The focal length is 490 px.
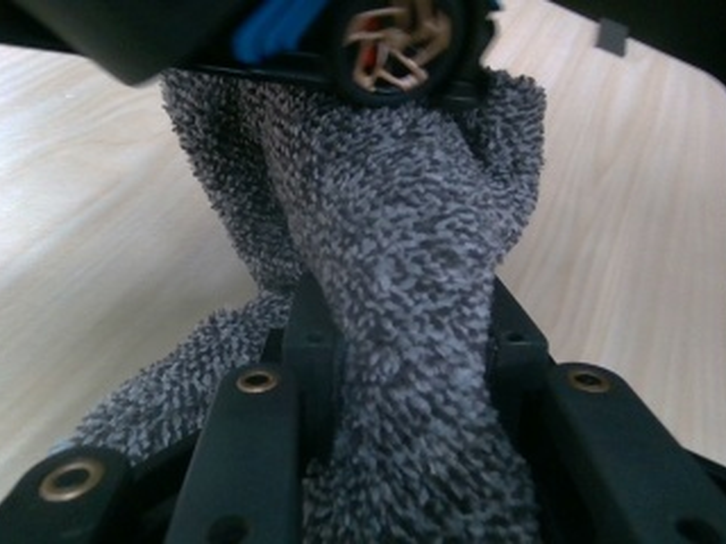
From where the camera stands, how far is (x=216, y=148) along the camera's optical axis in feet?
0.33

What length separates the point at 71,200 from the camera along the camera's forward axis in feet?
0.54

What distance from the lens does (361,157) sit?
0.08 m

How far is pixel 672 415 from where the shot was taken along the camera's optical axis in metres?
0.17

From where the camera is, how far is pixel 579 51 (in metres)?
0.33

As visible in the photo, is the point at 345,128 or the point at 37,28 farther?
the point at 345,128

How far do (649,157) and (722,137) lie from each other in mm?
74

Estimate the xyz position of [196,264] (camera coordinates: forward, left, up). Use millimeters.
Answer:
(163, 56, 3)

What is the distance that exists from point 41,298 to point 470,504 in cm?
14.1

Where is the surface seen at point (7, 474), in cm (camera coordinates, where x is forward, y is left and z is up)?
(11.6, 8.6, -4.9)

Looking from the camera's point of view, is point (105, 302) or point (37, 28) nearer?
point (37, 28)

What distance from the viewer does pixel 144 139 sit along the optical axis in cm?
19.0

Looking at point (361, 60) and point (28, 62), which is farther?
point (28, 62)

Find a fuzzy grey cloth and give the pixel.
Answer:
(400, 248)

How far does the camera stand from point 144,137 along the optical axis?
191mm

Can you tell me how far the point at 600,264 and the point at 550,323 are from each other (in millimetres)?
46

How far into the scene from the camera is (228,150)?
0.10 meters

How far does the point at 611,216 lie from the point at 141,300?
20.4cm
